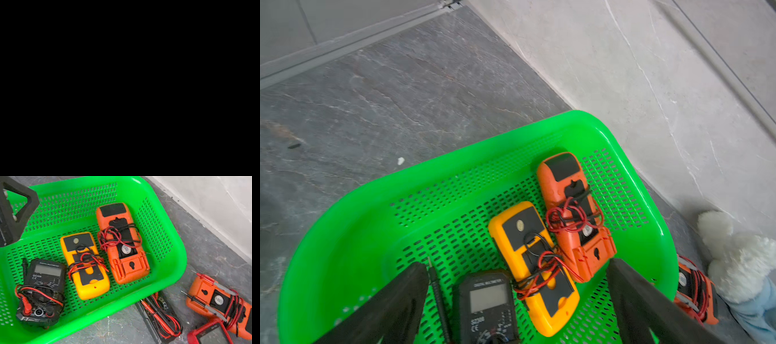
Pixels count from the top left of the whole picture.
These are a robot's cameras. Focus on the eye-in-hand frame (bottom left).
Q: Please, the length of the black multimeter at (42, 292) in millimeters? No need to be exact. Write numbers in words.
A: one hundred seventeen millimetres
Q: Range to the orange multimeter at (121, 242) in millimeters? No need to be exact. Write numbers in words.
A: four hundred two millimetres
